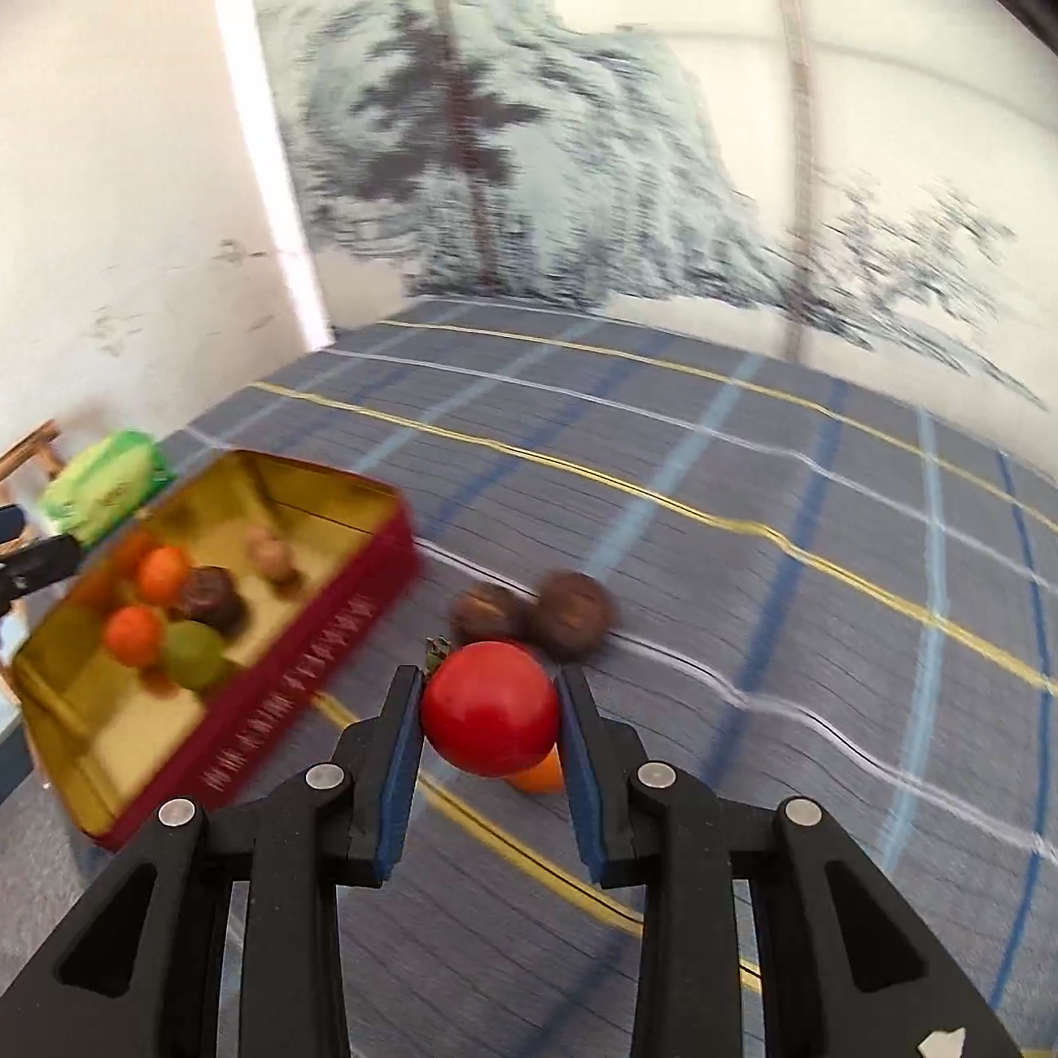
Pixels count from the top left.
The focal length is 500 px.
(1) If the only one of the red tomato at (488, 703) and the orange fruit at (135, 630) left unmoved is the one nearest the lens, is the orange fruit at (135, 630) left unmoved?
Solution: no
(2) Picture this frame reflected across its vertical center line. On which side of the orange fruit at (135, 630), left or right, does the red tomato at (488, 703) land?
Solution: left
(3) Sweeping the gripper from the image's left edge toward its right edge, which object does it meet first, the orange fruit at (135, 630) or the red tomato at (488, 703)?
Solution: the orange fruit
